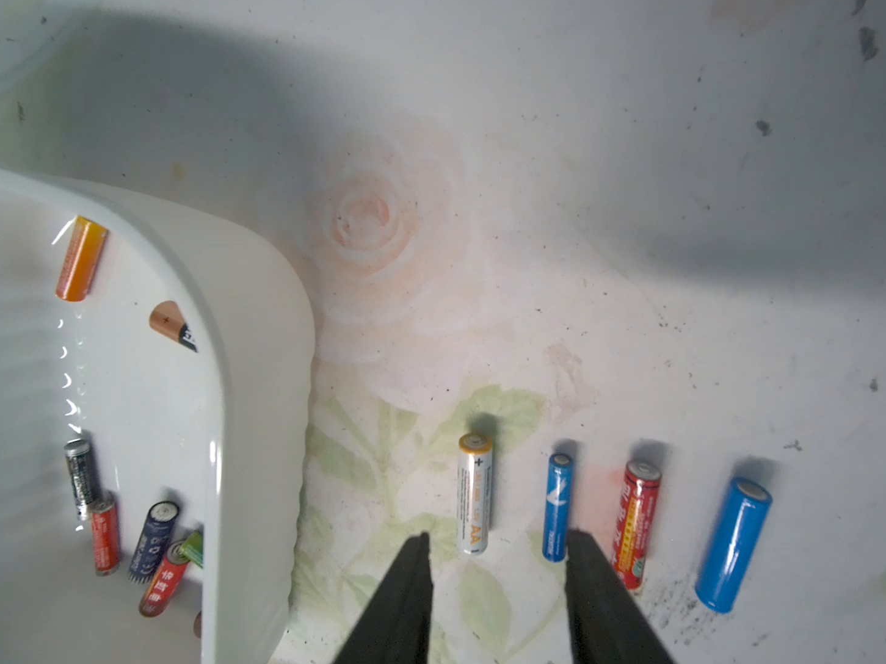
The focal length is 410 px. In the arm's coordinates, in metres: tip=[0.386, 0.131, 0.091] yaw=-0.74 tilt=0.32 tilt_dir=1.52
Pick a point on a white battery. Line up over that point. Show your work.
White battery: pixel (476, 457)
Spot straight below the gripper: (527, 400)
Error right in the picture ≈ -0.019 m
Error up in the picture ≈ -0.020 m
Picture right, in the arm's axes = (cos(yaw), sin(yaw)) = (cos(-0.74), sin(-0.74)) = (0.738, -0.674)
Picture up, in the arm's axes = (-sin(yaw), cos(yaw)) = (0.674, 0.738)
Move = error right × picture right + error up × picture up = -0.019 × (0.738, -0.674) + (-0.020) × (0.674, 0.738) = (-0.028, -0.002) m
New position = tip + move = (0.386, 0.131) + (-0.028, -0.002) = (0.358, 0.129) m
Length of the move = √((-0.028)² + (-0.002)²) = 0.028 m
Lined up already (within 0.02 m)? 0.028 ≥ 0.02, so no
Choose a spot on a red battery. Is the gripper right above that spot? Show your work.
Red battery: pixel (643, 475)
Spot straight below the gripper: (527, 400)
Error right in the picture ≈ 0.045 m
Error up in the picture ≈ -0.021 m
Picture right, in the arm's axes = (cos(yaw), sin(yaw)) = (cos(-0.74), sin(-0.74)) = (0.738, -0.674)
Picture up, in the arm's axes = (-sin(yaw), cos(yaw)) = (0.674, 0.738)
Move = error right × picture right + error up × picture up = 0.045 × (0.738, -0.674) + (-0.021) × (0.674, 0.738) = (0.019, -0.046) m
New position = tip + move = (0.386, 0.131) + (0.019, -0.046) = (0.405, 0.085) m
Length of the move = √(0.019² + (-0.046)²) = 0.050 m
Lined up (within 0.02 m)? 0.050 ≥ 0.02, so no
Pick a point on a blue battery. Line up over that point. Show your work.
Blue battery: pixel (748, 500)
Spot straight below the gripper: (527, 400)
Error right in the picture ≈ 0.082 m
Error up in the picture ≈ -0.025 m
Picture right, in the arm's axes = (cos(yaw), sin(yaw)) = (cos(-0.74), sin(-0.74)) = (0.738, -0.674)
Picture up, in the arm's axes = (-sin(yaw), cos(yaw)) = (0.674, 0.738)
Move = error right × picture right + error up × picture up = 0.082 × (0.738, -0.674) + (-0.025) × (0.674, 0.738) = (0.044, -0.074) m
New position = tip + move = (0.386, 0.131) + (0.044, -0.074) = (0.430, 0.057) m
Length of the move = √(0.044² + (-0.074)²) = 0.086 m
Lined up already (within 0.02 m)? 0.086 ≥ 0.02, so no
